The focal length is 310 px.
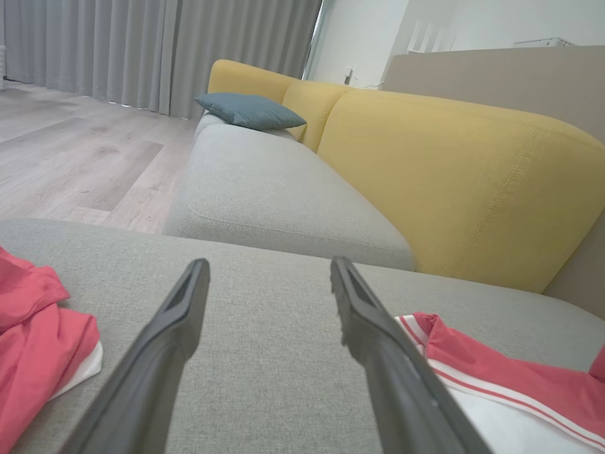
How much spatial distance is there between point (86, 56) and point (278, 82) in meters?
2.076

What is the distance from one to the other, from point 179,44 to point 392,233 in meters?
3.371

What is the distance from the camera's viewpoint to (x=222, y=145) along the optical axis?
3.384ft

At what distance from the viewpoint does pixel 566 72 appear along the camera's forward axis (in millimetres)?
875

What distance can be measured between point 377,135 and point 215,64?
210.8 cm

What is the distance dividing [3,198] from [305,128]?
1469mm

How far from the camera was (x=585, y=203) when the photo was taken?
26.67 inches

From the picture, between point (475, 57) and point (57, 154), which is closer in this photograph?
point (475, 57)

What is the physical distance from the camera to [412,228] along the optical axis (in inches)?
32.57

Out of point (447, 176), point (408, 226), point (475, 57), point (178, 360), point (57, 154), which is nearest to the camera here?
point (178, 360)

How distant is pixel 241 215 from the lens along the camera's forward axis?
0.606 metres

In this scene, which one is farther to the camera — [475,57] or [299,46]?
[299,46]

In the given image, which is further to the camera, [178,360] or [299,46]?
[299,46]

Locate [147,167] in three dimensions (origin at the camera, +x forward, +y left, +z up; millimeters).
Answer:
(1670, 878, 340)

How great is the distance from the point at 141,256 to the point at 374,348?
1.099ft

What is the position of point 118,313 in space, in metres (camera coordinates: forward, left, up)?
(0.248, 0.160, -0.076)

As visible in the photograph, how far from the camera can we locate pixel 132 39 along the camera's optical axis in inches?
116.78

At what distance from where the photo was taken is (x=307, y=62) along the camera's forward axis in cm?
347.8

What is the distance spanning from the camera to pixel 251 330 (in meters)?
0.277

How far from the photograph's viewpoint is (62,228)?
0.358 meters

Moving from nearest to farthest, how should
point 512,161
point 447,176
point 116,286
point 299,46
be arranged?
point 116,286, point 512,161, point 447,176, point 299,46

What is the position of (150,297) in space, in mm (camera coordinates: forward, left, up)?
(278, 145, -67)

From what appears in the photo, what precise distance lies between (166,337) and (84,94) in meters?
4.041
